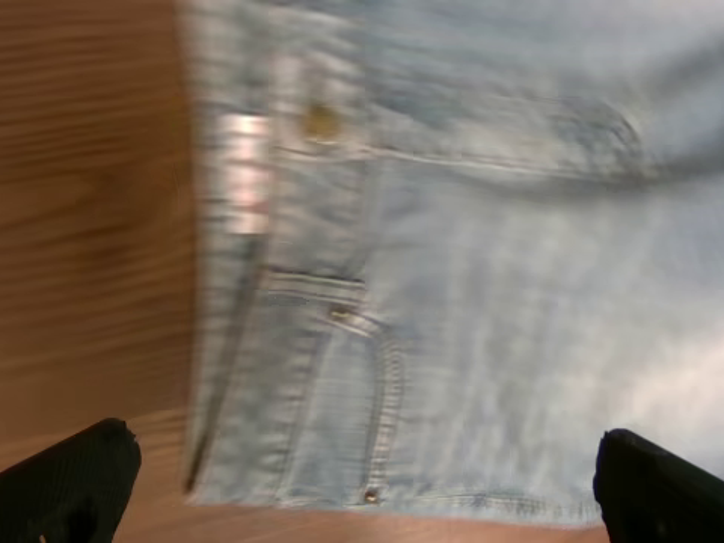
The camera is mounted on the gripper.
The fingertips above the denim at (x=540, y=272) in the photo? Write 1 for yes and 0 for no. 0.
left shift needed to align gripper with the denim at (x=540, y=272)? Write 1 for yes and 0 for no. 0
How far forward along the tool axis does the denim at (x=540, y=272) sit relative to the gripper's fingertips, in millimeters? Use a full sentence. The approach depth from the fingertips to the denim at (x=540, y=272) is about 170 millimeters.
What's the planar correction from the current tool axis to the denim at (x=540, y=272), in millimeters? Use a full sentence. Aligning the claw with the denim at (x=540, y=272) in gripper coordinates takes 95 millimeters right and 45 millimeters down.
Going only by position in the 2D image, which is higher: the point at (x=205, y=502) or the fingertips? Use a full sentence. In the 2D image, the fingertips appear higher than the point at (x=205, y=502).
